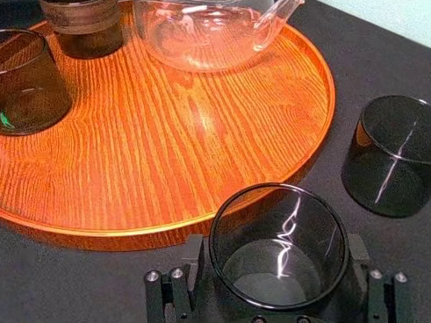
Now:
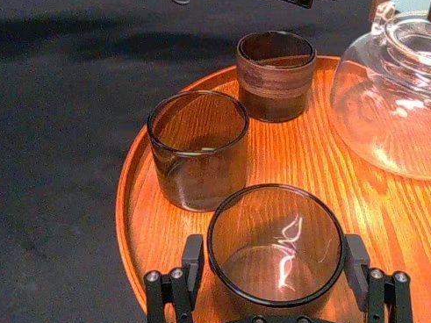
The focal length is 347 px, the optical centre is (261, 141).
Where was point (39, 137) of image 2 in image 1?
out of view
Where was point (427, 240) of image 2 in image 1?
[222, 109]
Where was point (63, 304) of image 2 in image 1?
out of view
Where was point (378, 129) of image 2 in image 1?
[171, 37]
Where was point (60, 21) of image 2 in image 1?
out of view
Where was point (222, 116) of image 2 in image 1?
[30, 52]
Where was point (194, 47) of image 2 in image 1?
[9, 11]
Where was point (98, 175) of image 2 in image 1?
out of view
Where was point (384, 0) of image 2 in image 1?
out of view
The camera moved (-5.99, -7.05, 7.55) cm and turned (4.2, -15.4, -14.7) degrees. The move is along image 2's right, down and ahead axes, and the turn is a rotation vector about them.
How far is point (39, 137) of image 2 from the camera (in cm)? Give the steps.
Same point in image 1: out of view, so can't triangulate
Estimated depth ~ 29.8 cm
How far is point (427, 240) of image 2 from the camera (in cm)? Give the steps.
Same point in image 1: (222, 109)
Lens distortion: small
Corrected for the turn = (222, 109) rotated by (-4.2, 15.4, 14.7) degrees = (321, 137)
Disparity in x = 321 - 427 = -106 px
Pixels from centre = 321 - 261 = 60 px
Depth = (focal length * move right - pixels from centre * move ahead) / disparity = (347 * (-5.99) - 60 * 7.55) / (-106) = (-2078.53 - 453) / (-106) = -2531.53 / (-106) = 23.9 cm
